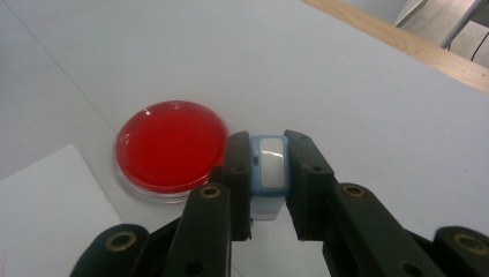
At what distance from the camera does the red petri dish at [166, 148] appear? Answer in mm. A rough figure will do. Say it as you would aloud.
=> One hundred seventy-two millimetres.
